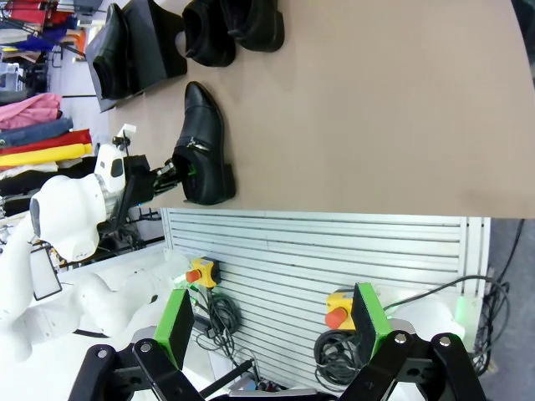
Input: Would the robot find the shoe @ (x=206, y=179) narrow enough for its fingers, which open to 0.07 m? Answer in JSON.
Output: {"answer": false}
Input: The loafer @ (x=211, y=46) needs to end up where the shoe @ (x=206, y=179) is; how far left/right, up/down and forward/back should it go by the camera's axes? Measure in m. Use signs: + is right and down and forward. Answer in JSON.
Output: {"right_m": -0.013, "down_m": 0.245, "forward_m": 0.079}
